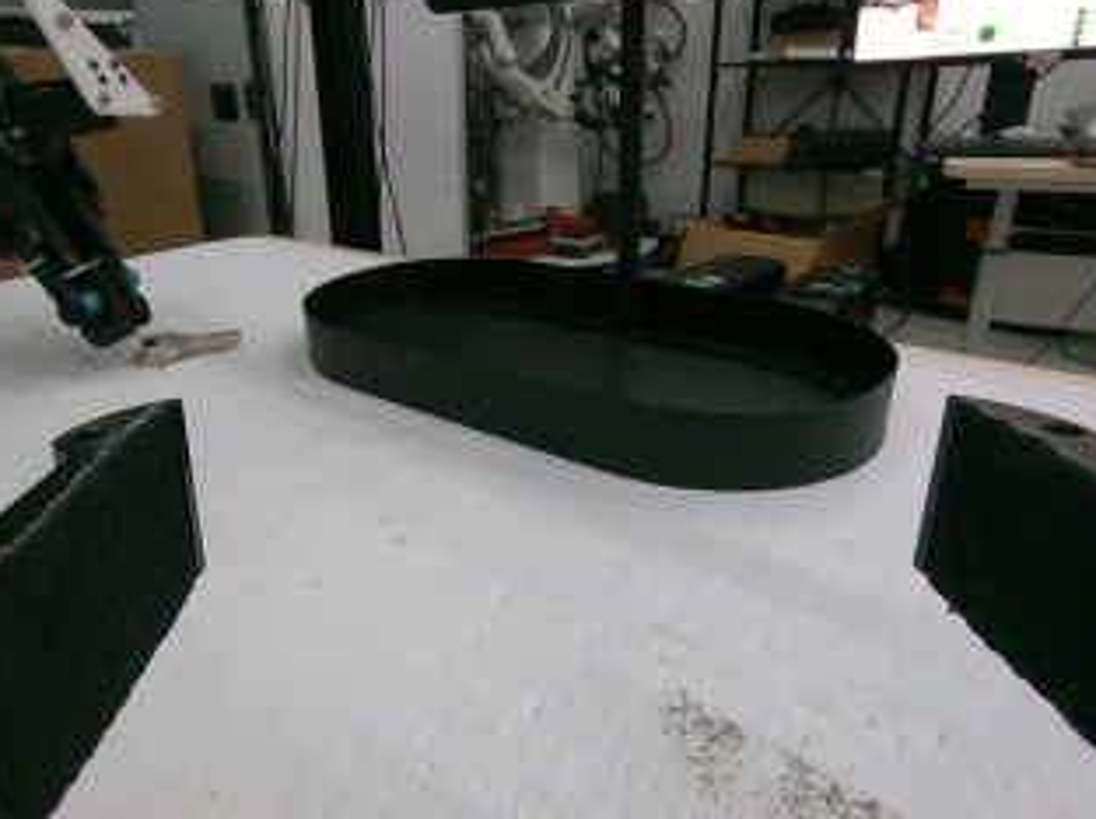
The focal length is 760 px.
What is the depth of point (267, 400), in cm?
35.4
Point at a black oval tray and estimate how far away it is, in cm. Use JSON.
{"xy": [702, 390], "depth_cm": 34.7}
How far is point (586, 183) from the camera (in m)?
3.358
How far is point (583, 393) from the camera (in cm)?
27.4
